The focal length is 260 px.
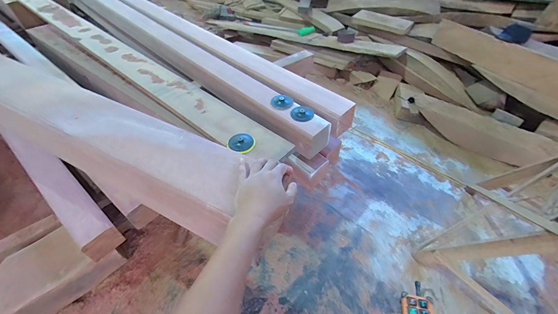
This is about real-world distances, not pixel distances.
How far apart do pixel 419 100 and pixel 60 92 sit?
268.1 centimetres

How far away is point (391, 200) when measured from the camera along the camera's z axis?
1975 millimetres

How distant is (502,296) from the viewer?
4.855ft

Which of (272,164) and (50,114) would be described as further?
(50,114)

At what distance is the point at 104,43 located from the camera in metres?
2.26

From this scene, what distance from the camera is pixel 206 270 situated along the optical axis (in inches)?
13.50

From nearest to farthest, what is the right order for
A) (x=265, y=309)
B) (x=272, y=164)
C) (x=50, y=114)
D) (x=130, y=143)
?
(x=272, y=164)
(x=130, y=143)
(x=50, y=114)
(x=265, y=309)

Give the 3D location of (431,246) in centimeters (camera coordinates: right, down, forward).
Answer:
(99.9, 58.3, 167.7)

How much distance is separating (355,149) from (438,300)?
1300mm

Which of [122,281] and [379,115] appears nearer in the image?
[122,281]

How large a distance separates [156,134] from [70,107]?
1.002ft

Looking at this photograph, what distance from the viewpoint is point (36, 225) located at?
5.120 ft

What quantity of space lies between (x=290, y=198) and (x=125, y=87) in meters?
2.06

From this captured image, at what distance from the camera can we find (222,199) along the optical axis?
0.49 metres

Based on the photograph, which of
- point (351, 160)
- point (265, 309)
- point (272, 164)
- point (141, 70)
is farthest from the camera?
point (351, 160)

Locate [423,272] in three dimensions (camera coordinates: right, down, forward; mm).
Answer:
(901, 716, 1596)

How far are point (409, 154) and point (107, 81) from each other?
2.74 metres

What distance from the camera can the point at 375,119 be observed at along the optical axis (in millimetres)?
2683

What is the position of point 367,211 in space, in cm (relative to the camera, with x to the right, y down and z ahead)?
(65.3, 40.3, 189.3)

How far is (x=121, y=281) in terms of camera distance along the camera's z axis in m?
1.59

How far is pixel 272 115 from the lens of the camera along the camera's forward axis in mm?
1507

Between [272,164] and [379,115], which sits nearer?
[272,164]

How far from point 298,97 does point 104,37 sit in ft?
6.48
